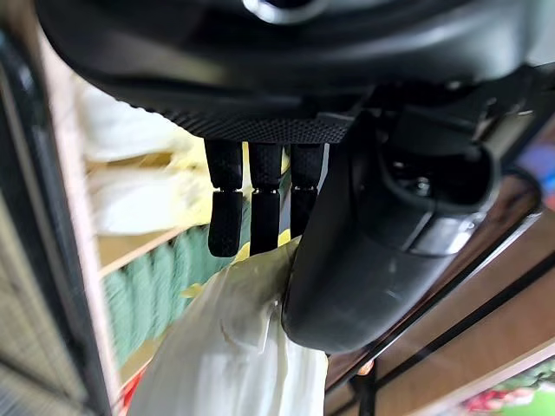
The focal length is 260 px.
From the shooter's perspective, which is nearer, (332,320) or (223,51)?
(223,51)

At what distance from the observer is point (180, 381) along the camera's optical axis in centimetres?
8.7

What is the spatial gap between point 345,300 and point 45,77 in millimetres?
238

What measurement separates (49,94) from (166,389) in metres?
0.211

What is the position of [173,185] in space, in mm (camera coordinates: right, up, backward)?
(-147, 41, -328)

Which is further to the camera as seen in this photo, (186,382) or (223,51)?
(186,382)

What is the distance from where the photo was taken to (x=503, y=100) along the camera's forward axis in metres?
0.048

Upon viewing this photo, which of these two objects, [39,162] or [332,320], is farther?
[39,162]

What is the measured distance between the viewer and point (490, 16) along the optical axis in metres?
0.036

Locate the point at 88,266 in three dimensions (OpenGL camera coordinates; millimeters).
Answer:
(-227, -53, -294)

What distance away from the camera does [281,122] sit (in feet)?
0.243

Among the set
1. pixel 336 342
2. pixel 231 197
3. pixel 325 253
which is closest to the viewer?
pixel 325 253

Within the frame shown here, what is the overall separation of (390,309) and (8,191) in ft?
1.148

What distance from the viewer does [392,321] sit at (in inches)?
2.64

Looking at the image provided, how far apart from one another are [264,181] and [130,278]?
354 millimetres

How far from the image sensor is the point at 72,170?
0.222m

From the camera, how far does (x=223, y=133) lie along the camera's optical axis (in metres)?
0.077

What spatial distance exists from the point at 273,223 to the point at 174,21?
11.9cm

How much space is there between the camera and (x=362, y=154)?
49mm

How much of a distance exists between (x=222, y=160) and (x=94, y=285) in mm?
288

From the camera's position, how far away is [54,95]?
7.18 inches

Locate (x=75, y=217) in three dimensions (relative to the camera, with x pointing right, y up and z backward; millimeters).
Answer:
(-204, 2, -249)

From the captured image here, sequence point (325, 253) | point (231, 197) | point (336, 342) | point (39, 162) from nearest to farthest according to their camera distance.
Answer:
point (325, 253) < point (336, 342) < point (231, 197) < point (39, 162)
